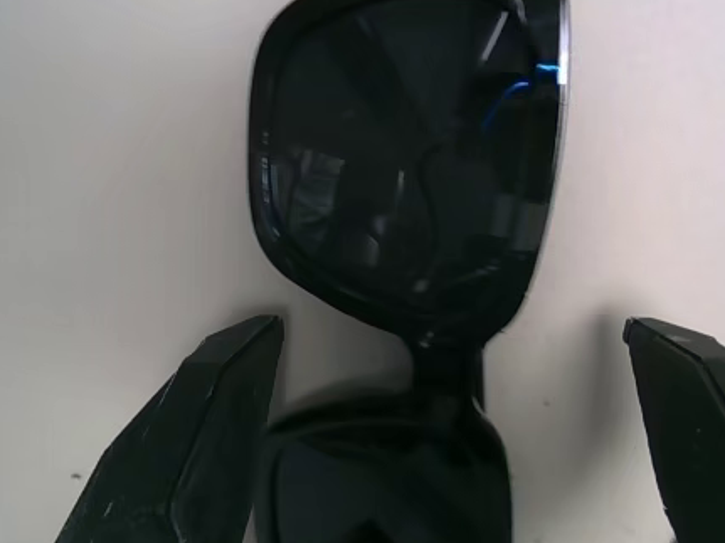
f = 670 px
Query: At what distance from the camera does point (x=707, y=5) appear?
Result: 12 centimetres.
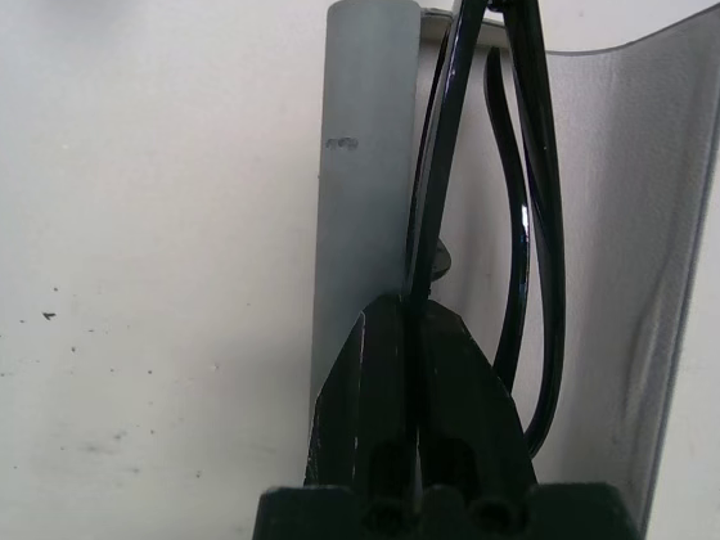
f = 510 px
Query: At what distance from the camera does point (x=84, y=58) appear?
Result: 13 centimetres.
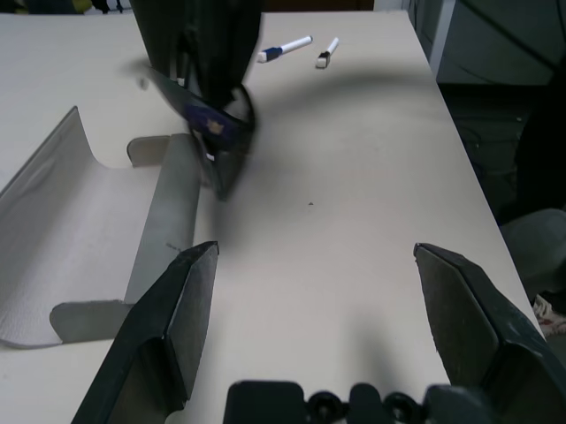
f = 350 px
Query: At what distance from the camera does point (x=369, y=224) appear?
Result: 21 centimetres.
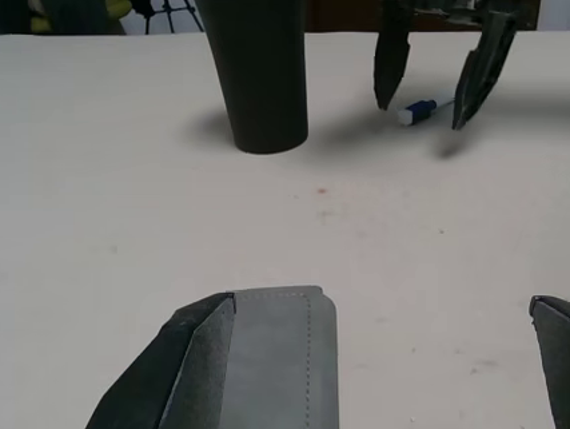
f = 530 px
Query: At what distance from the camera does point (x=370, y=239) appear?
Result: 30 centimetres.
